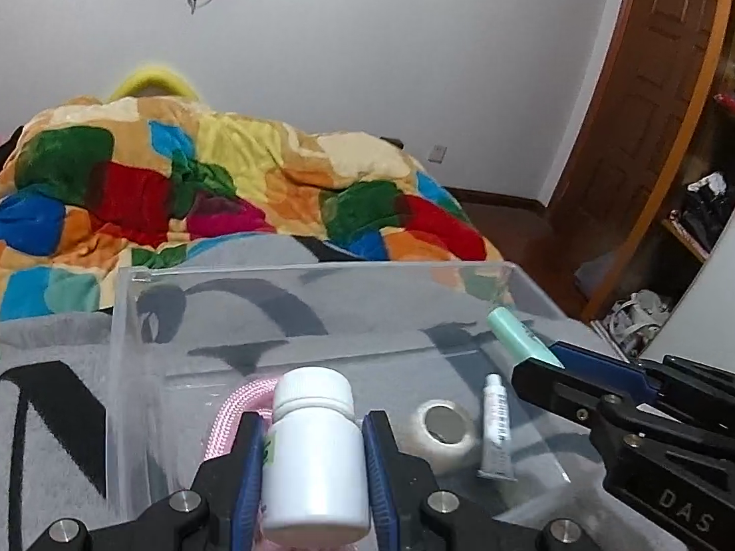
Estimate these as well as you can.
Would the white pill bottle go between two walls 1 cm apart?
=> no
